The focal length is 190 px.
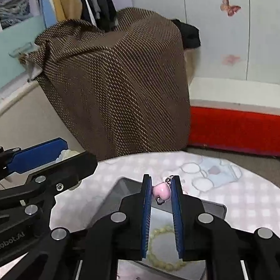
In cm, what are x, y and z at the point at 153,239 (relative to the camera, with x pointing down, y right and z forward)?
(13.7, 1.6, 24.3)

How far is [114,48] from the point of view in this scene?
55.6 cm

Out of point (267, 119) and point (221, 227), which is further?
point (267, 119)

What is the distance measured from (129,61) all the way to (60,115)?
19.69 inches

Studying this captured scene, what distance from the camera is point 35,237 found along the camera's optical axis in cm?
7.3

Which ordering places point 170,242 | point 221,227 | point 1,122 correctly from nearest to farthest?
point 221,227 < point 170,242 < point 1,122

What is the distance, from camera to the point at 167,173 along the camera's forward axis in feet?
1.072

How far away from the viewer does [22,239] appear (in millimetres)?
68

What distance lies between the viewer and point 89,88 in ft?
2.272

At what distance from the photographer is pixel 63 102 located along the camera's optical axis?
33.54 inches

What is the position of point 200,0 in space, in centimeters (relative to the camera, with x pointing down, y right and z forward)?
(-82.8, 33.5, 88.3)

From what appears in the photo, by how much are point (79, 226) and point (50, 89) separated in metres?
0.717

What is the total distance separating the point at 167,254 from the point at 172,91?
739 millimetres

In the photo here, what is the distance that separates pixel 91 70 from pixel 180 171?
0.475 meters

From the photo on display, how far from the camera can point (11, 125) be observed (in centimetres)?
68.6

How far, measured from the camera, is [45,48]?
2.348ft

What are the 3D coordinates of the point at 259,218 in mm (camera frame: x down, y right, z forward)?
(116, 167, 221)

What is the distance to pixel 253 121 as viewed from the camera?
902 mm

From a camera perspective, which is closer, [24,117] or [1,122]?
[1,122]

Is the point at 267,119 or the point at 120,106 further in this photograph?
the point at 267,119

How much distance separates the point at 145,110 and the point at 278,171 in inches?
36.11

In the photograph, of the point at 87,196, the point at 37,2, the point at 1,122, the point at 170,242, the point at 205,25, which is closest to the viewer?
the point at 170,242

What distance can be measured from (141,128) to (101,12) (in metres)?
0.819
